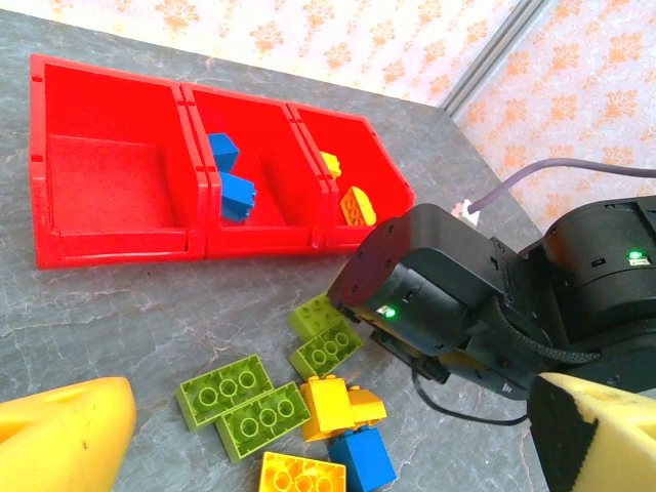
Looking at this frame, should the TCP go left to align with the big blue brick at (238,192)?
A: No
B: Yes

B

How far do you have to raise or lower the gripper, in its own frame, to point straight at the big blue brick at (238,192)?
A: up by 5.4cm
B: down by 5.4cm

B

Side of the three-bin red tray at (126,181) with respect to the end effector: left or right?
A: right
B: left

B

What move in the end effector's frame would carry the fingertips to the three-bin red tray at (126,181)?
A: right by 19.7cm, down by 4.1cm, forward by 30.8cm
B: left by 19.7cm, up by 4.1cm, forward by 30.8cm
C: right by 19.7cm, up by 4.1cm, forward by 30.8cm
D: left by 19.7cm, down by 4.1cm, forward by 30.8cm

D

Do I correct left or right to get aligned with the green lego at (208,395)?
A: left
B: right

A

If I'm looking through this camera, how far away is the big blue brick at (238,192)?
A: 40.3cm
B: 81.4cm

A

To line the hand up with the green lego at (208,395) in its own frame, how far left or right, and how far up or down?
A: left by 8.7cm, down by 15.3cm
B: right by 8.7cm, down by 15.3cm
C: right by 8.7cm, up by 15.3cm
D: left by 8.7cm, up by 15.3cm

A

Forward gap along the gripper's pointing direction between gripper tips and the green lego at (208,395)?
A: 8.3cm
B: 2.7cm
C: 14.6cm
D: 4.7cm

C

